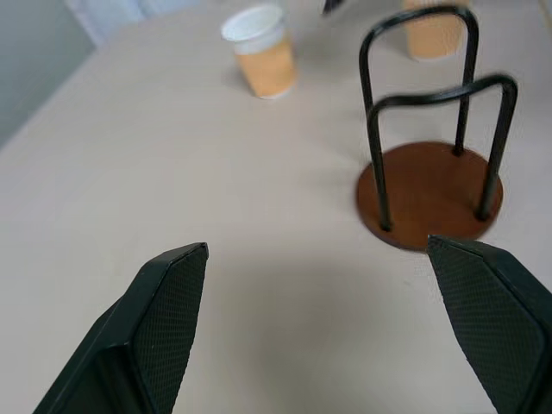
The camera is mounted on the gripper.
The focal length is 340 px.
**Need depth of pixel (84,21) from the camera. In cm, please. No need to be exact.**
81 centimetres

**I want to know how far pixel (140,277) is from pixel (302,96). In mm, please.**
329 millimetres

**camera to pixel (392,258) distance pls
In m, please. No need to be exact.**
0.23 metres

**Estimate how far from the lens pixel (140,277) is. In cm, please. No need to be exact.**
8 centimetres

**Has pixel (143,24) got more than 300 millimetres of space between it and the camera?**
Yes

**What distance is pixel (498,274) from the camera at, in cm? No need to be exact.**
7 centimetres

